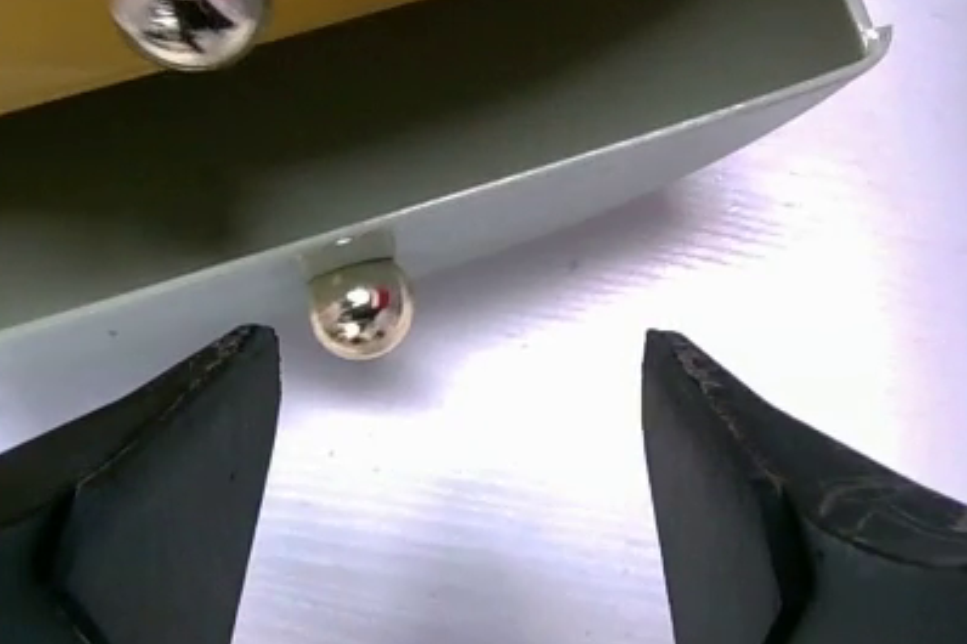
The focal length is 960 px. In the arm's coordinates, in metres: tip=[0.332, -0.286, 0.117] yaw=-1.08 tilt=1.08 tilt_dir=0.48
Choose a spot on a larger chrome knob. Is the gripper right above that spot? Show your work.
Larger chrome knob: at (185, 3)
Spot straight below the gripper: (464, 387)
Gap right in the image: about -0.035 m
Gap up in the image: about 0.044 m
Image right, in the arm's axes = (cos(yaw), sin(yaw)) = (cos(-1.08), sin(-1.08)) = (0.471, -0.882)
Image up, in the arm's axes = (-sin(yaw), cos(yaw)) = (0.882, 0.471)
Move = gap right * image right + gap up * image up = -0.035 * (0.471, -0.882) + 0.044 * (0.882, 0.471) = (0.022, 0.052) m
Target = tip + move = (0.332, -0.286) + (0.022, 0.052) = (0.354, -0.234) m
Distance to move = sqrt(0.022^2 + 0.052^2) = 0.056 m
Lined up (within 0.02 m)? 0.056 >= 0.02, so no
